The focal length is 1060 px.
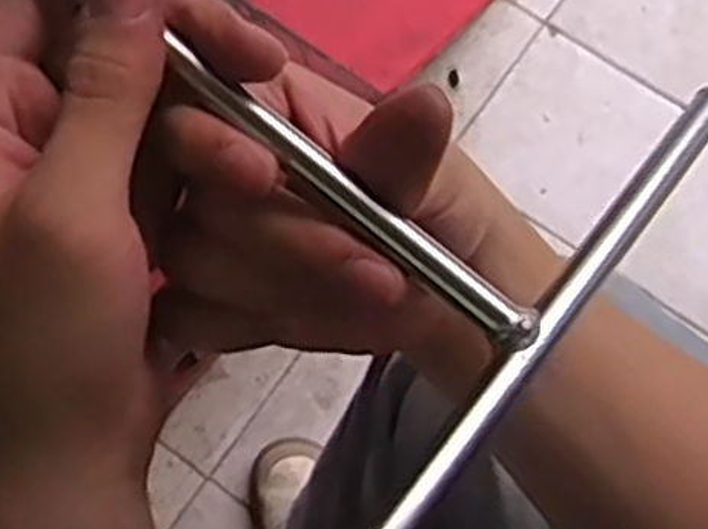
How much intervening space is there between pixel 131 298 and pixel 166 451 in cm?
78.6

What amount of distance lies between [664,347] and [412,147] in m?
0.187

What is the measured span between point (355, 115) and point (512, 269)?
0.256ft

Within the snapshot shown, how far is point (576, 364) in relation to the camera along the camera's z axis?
1.192ft

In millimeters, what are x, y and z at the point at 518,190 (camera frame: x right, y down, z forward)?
(168, -76, 1115)

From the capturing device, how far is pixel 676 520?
14.69 inches

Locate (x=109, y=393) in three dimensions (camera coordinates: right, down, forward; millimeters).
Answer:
(-59, 31, 249)

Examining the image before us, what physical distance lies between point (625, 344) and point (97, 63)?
22.1 cm

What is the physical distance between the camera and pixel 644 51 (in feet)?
3.852

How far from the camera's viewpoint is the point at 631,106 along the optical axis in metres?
1.163

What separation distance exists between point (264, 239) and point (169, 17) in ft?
0.185

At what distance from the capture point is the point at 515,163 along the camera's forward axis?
1121 millimetres

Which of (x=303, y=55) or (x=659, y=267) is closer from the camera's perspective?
(x=303, y=55)

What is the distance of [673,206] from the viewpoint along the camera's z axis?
3.607ft

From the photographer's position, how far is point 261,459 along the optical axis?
3.279ft

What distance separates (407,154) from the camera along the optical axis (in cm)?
23.3

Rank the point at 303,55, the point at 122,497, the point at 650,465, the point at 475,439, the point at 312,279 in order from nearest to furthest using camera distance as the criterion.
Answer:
the point at 475,439, the point at 312,279, the point at 122,497, the point at 650,465, the point at 303,55

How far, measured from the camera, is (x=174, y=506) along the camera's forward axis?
982 millimetres

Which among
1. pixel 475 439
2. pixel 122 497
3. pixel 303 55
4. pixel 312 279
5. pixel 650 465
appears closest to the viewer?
pixel 475 439

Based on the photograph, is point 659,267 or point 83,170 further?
point 659,267

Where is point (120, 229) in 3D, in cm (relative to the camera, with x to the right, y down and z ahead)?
(-5.2, -0.8, 23.3)

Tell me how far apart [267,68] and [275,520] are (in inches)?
29.81

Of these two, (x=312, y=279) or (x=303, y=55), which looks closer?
(x=312, y=279)
